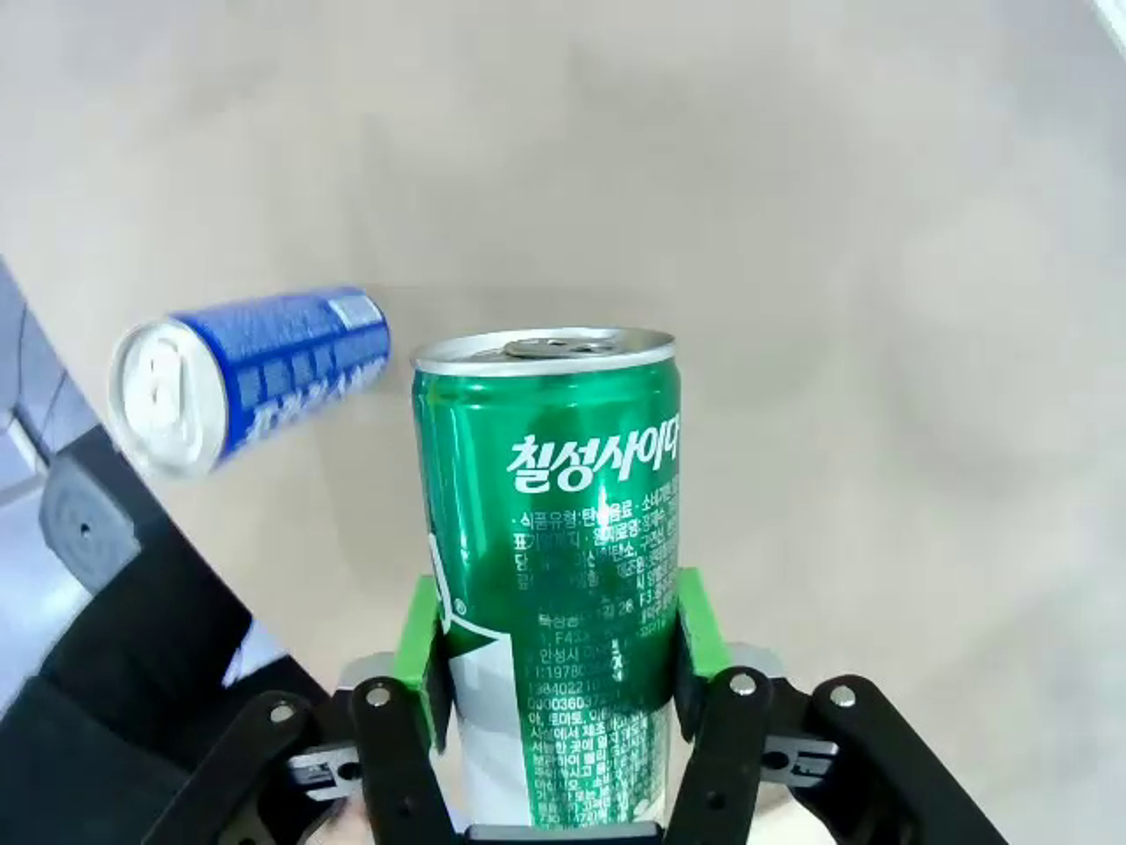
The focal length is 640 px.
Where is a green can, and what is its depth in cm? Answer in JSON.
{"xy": [549, 426], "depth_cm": 10.1}
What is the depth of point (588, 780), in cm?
11.7
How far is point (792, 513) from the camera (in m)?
0.287
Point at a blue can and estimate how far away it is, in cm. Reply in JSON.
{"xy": [204, 382], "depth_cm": 16.5}
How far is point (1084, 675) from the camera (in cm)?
29.1
